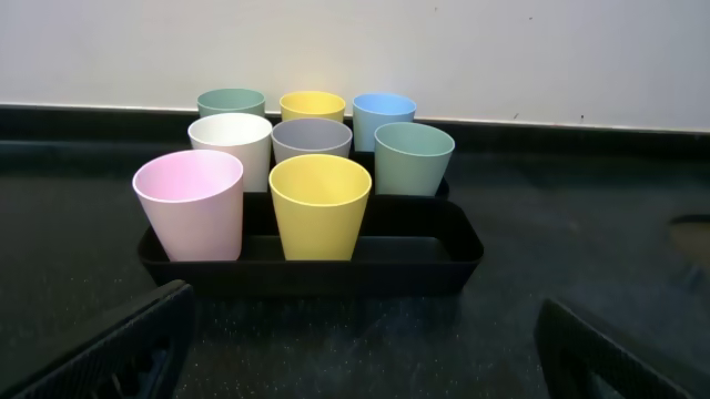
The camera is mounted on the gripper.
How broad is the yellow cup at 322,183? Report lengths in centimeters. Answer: Close to 6.3 cm.
